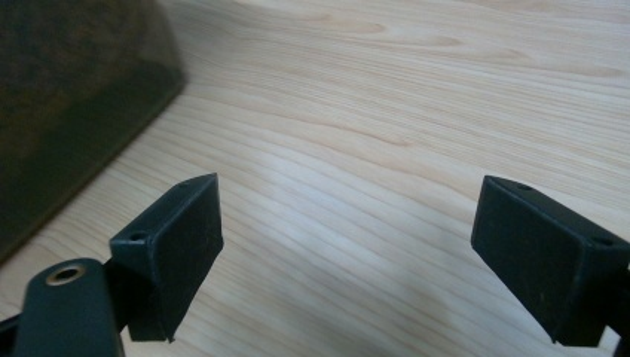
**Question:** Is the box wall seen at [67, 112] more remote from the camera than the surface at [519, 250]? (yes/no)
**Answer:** yes

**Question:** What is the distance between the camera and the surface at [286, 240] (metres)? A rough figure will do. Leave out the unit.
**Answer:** 0.13

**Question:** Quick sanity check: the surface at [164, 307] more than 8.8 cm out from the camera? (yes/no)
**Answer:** no

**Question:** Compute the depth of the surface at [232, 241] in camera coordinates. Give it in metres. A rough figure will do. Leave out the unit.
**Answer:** 0.13

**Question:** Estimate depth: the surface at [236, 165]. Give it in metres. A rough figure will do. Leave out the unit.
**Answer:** 0.16

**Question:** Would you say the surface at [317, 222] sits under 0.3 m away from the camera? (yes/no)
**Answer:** yes

